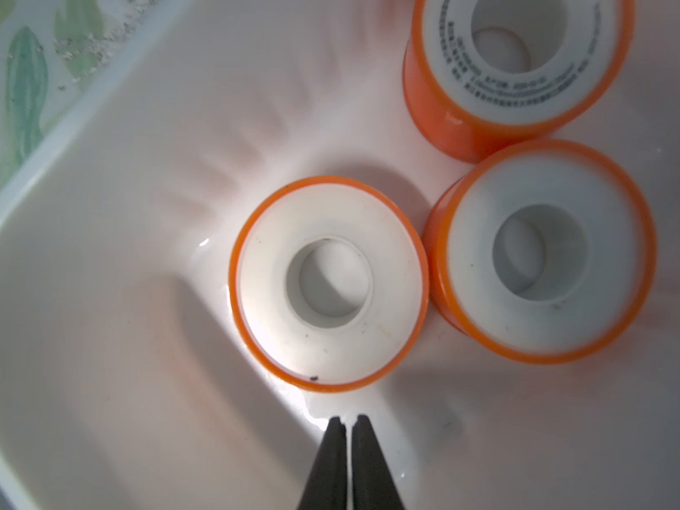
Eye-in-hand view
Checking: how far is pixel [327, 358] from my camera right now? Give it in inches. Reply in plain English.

The depth of pixel [327, 358] is 4.0 inches.

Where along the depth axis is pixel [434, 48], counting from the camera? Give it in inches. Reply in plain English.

Seen from the camera, pixel [434, 48] lies at a depth of 3.8 inches.

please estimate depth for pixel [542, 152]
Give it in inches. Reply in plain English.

The scene depth at pixel [542, 152] is 3.8 inches.

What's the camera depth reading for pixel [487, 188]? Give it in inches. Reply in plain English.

Pixel [487, 188] is at a depth of 3.8 inches.

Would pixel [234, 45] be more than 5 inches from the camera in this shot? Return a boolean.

false

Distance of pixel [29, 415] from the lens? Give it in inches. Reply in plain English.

Pixel [29, 415] appears at a camera distance of 3.2 inches.

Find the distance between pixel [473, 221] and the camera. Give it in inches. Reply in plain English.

The distance between the camera and pixel [473, 221] comes out to 3.8 inches.

